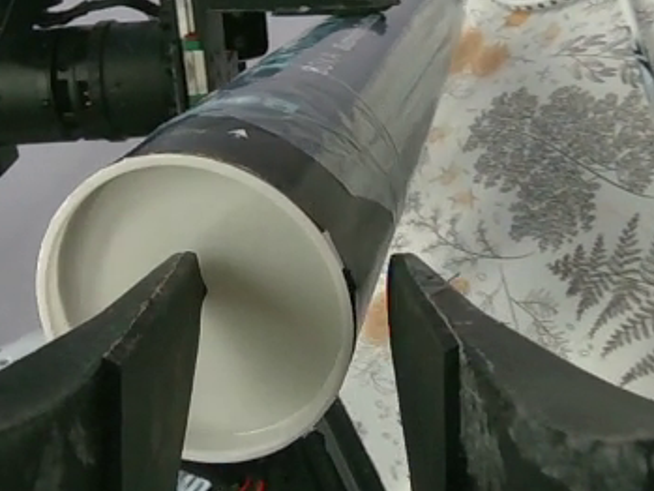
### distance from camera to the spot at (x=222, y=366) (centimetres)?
15.5 cm

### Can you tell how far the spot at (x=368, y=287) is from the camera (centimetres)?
15.4 cm

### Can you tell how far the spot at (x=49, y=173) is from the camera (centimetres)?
68.4 cm

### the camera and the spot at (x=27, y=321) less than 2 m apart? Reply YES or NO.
YES

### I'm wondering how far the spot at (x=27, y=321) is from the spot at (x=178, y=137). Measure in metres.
0.673 m

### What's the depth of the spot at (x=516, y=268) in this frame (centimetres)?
42.0 cm

